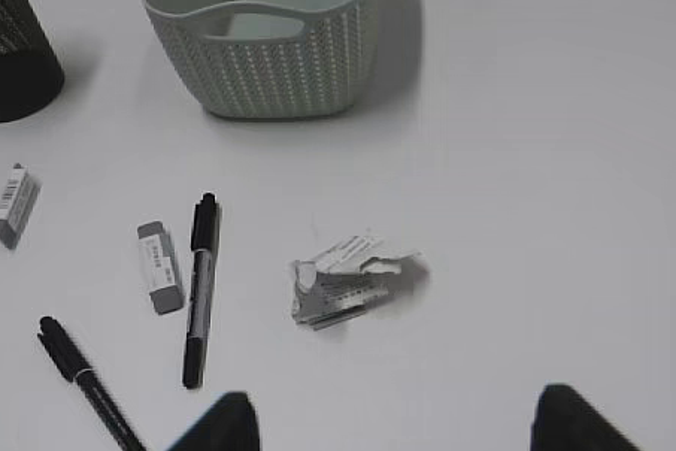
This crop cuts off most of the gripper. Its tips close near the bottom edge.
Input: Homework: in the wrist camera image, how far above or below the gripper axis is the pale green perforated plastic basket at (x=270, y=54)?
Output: Up 1.8 cm
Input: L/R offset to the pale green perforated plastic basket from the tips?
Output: Left 7.2 cm
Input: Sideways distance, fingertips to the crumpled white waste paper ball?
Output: Left 2.3 cm
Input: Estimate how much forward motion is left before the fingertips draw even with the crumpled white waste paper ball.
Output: 27.6 cm
